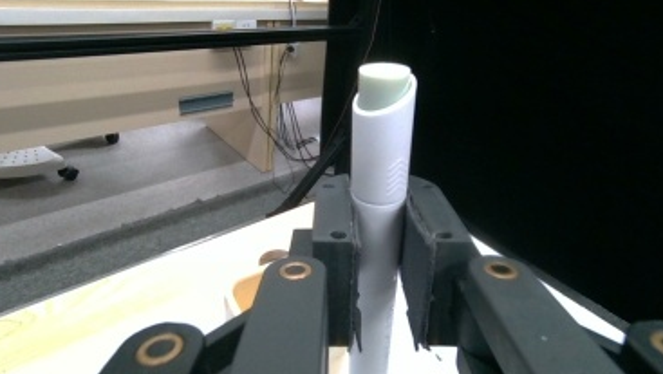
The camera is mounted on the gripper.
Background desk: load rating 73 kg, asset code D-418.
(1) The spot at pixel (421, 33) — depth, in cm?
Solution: 142.2 cm
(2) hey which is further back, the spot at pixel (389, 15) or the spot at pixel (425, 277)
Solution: the spot at pixel (389, 15)
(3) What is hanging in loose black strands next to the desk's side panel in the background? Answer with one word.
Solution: Cables
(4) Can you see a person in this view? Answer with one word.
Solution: No
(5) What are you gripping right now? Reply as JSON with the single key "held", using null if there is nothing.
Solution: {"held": "white tube with a pale green top"}
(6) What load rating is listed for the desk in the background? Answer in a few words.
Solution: 73 kg
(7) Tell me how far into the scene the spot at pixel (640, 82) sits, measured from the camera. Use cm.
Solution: 92.9 cm
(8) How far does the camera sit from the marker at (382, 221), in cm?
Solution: 9.5 cm
